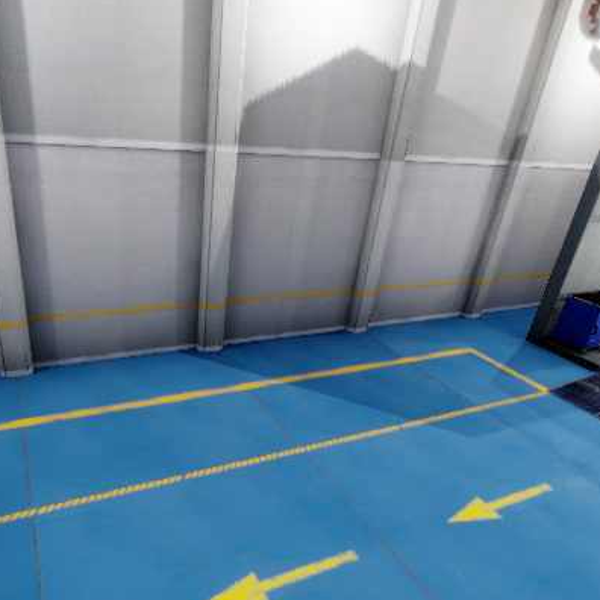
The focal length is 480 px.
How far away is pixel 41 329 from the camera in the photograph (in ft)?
27.8

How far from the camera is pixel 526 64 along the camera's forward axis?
1241cm

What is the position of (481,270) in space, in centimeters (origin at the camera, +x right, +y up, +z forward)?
(475, 68, 1405)

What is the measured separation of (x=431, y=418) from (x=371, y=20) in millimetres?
7458

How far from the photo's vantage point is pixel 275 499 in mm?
6404

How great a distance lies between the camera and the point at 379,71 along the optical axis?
34.3 ft

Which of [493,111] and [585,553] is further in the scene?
[493,111]

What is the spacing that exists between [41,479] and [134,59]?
6599mm

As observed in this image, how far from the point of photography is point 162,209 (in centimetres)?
899

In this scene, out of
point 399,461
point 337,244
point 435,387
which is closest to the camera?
point 399,461

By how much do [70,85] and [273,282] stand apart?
17.5 ft

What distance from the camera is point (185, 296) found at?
9813 mm

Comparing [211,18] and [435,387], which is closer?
[211,18]

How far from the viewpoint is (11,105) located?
722 centimetres

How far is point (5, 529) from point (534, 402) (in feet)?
31.5

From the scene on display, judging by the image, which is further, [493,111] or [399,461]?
[493,111]

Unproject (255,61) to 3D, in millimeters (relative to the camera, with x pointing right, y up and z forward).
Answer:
(-858, 4109, 9030)

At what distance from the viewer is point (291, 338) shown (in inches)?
455

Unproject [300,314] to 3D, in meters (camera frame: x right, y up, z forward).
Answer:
(-0.04, -0.40, 11.56)

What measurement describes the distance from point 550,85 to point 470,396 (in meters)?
7.61

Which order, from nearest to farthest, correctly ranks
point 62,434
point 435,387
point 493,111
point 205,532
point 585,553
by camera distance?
point 205,532 < point 585,553 < point 62,434 < point 435,387 < point 493,111

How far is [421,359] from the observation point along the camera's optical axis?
11406mm

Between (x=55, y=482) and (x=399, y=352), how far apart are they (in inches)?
316
